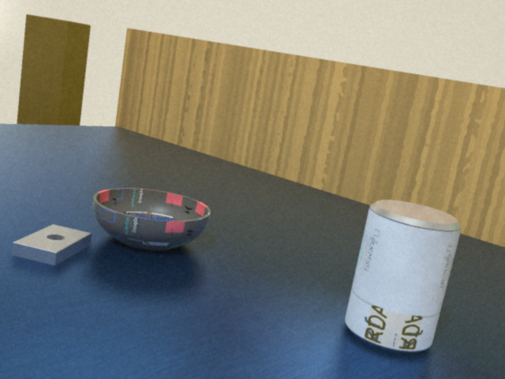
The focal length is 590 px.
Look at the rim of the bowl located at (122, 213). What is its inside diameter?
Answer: 12 centimetres
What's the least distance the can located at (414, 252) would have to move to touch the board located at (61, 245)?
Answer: 26 centimetres
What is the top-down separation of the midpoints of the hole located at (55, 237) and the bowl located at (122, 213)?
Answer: 11 centimetres
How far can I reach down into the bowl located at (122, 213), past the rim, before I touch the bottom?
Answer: 4 centimetres
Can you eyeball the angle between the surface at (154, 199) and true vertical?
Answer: 11°
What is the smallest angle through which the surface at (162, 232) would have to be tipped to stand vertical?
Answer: 15°
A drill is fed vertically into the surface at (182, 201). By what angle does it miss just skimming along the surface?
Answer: 6°
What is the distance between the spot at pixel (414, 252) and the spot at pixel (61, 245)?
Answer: 31 centimetres
